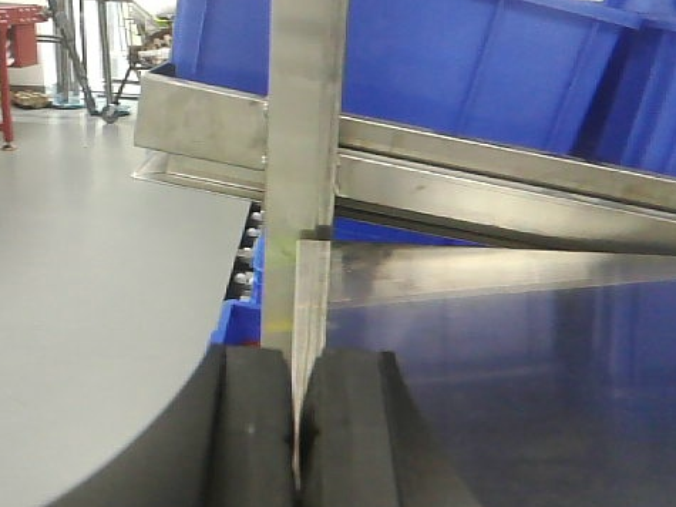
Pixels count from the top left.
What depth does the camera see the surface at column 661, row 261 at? 650 mm
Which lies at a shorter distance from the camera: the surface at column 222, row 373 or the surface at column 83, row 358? The surface at column 222, row 373
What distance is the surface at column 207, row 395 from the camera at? 100 mm
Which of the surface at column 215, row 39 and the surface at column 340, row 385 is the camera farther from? The surface at column 215, row 39
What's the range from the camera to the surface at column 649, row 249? 692 mm
